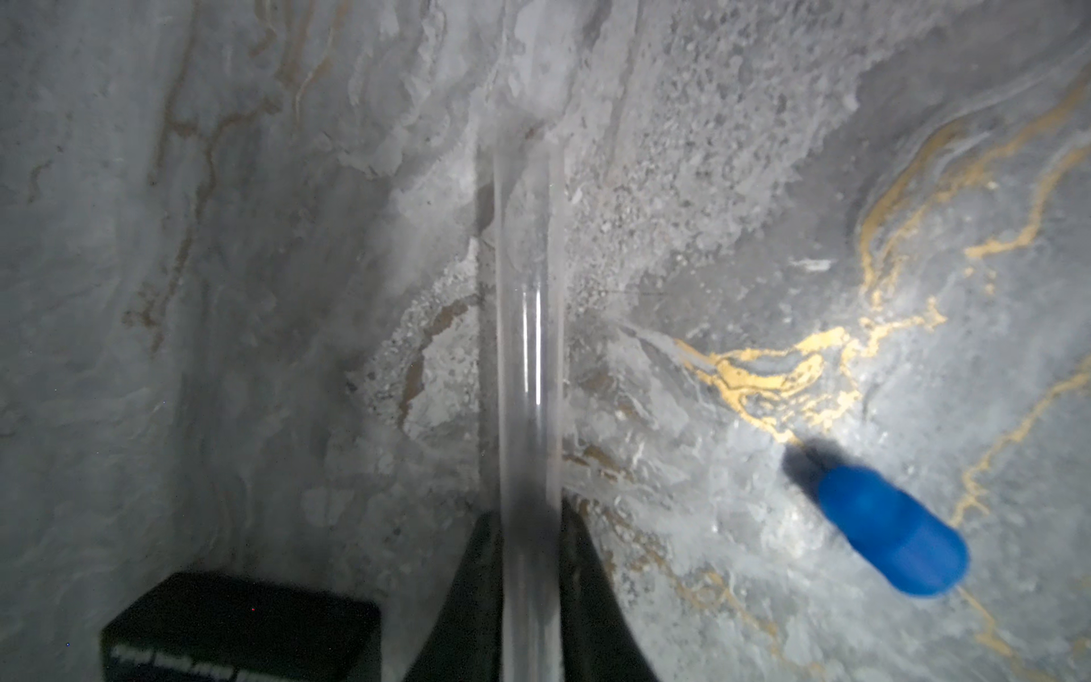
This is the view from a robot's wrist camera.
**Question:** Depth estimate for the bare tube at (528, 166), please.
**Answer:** 0.080 meters

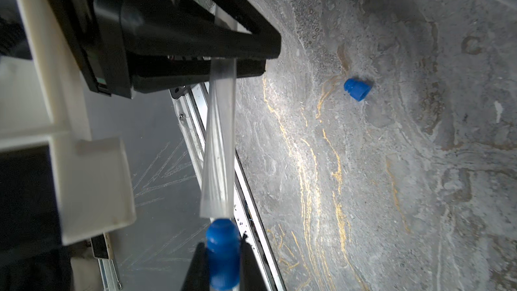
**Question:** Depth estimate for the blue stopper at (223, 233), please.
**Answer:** 0.087 meters

